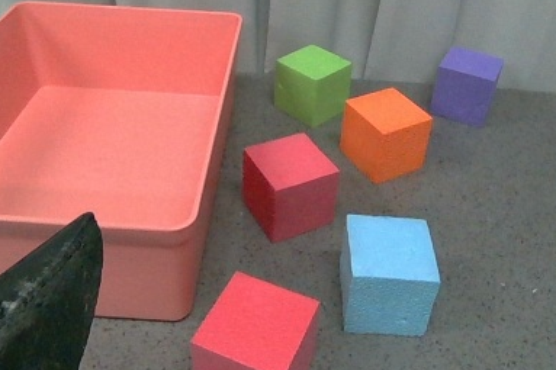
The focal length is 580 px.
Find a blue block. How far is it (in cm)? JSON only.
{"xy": [389, 270], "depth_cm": 38.6}
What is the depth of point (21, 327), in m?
0.074
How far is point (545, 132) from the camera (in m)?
0.654
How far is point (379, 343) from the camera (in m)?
0.409
